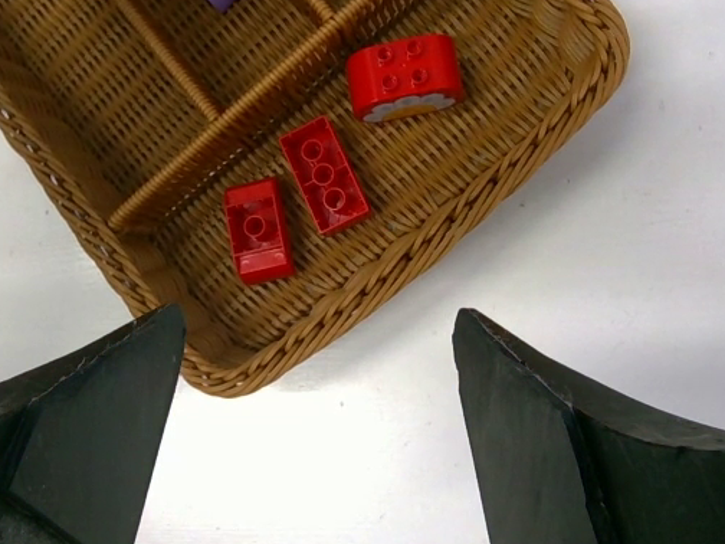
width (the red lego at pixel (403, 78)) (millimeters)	41
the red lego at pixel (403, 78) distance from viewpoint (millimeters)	305
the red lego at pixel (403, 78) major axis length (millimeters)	60
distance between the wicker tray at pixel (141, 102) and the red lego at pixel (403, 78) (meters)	0.181
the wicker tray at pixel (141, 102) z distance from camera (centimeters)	37.6
